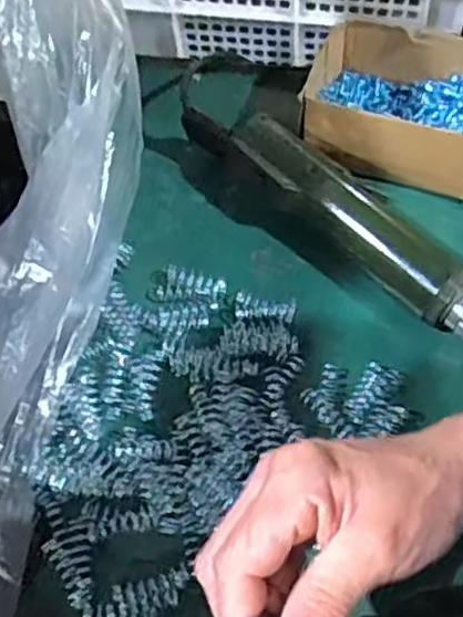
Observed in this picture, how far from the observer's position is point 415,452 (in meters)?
0.289

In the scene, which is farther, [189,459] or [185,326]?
[185,326]

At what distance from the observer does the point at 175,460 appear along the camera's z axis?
1.353 ft

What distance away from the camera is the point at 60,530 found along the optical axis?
0.399 meters

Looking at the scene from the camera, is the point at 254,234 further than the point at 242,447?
Yes

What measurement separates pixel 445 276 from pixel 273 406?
5.02 inches

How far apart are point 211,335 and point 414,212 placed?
163 mm

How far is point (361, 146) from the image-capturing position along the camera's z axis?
0.500m

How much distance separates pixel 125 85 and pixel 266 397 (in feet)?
0.634

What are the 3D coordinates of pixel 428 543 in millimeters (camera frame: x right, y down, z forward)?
(73, 88, 272)

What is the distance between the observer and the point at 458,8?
2.831 ft

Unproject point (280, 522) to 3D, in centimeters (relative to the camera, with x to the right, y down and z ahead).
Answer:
(1.8, 7.8, 27.1)

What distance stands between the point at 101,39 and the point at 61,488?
0.849ft

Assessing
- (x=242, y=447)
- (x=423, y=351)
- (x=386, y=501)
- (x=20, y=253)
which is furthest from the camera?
(x=423, y=351)

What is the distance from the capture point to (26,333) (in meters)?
0.358

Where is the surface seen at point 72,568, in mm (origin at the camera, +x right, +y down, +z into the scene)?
(-82, 135, 388)

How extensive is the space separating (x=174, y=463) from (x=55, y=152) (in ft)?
0.587

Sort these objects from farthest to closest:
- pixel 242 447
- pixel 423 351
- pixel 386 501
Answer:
pixel 423 351 > pixel 242 447 > pixel 386 501

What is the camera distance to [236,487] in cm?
39.5

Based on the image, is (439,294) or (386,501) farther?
(439,294)

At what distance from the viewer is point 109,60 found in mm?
458

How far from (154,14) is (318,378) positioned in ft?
2.072

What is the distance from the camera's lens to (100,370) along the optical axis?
449 millimetres
